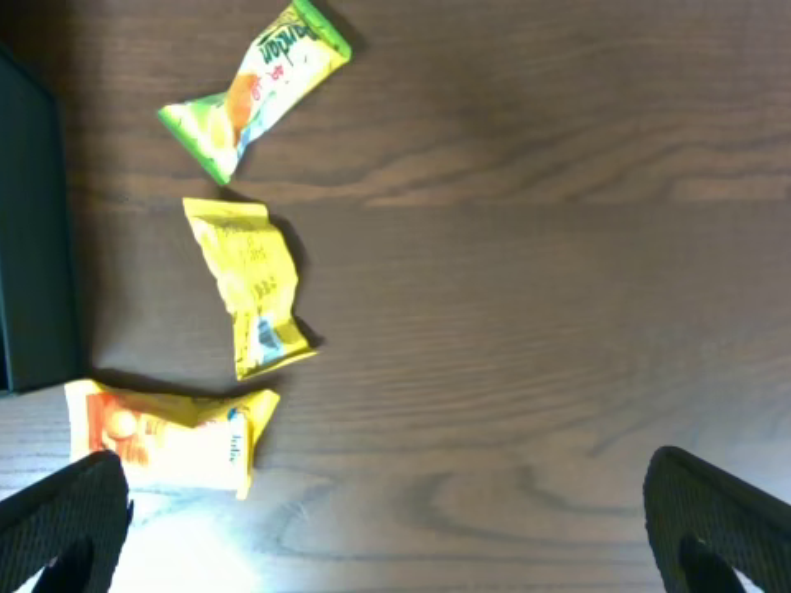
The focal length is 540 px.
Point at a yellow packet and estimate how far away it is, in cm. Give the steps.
Position in the image: (182, 438)
Opposite edges: (72, 433), (254, 444)
Apparent size = sqrt((254 - 72)^2 + (444 - 433)^2) = 182 px
Real size: about 10.3 cm
Depth = focal length * real size / apparent size = 540 * 10.3 / 182 = 30.6 cm
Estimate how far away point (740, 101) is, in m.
0.40
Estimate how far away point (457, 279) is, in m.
0.36
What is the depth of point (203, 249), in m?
0.32
